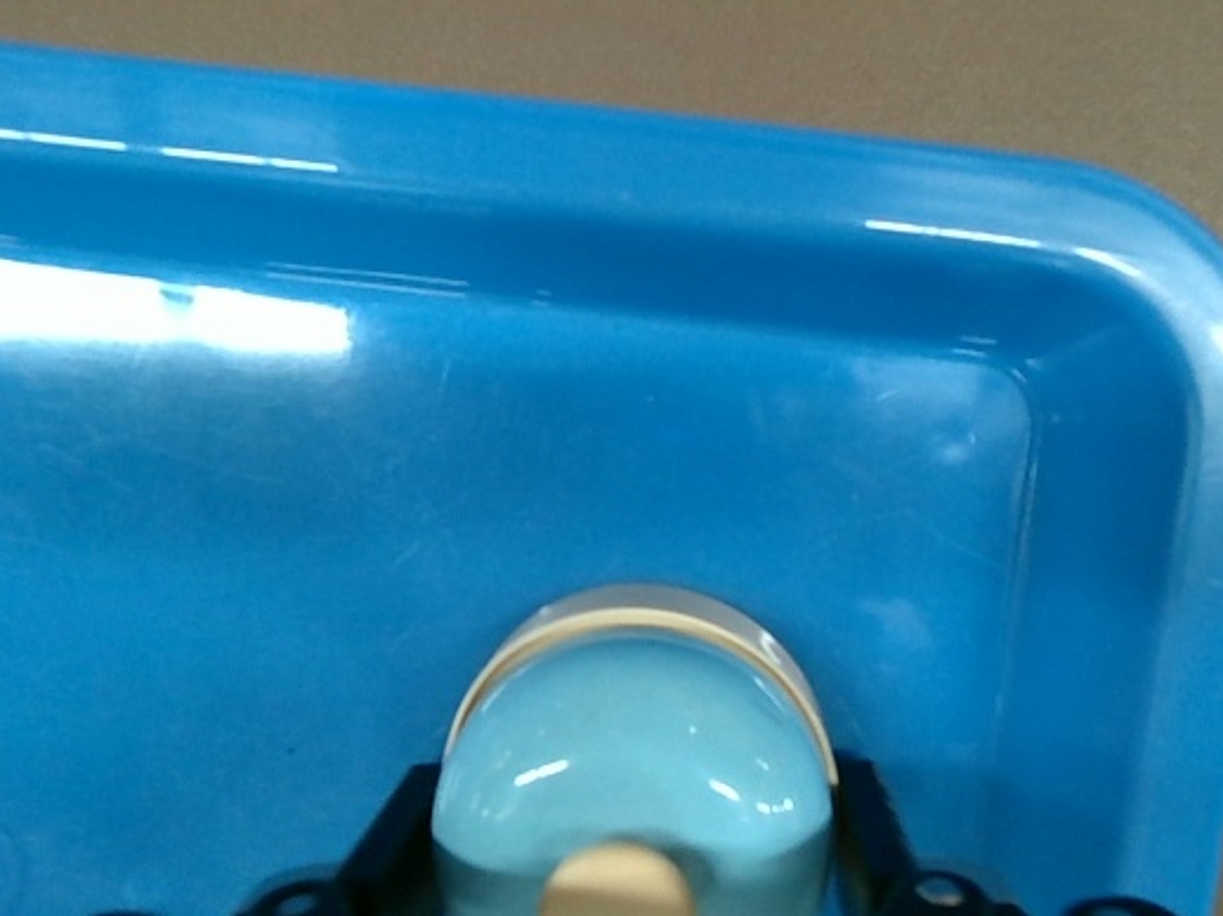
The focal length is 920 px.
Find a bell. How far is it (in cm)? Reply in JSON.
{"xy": [641, 808], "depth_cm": 12.0}
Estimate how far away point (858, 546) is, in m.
0.15
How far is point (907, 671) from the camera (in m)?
0.15
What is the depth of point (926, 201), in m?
0.12
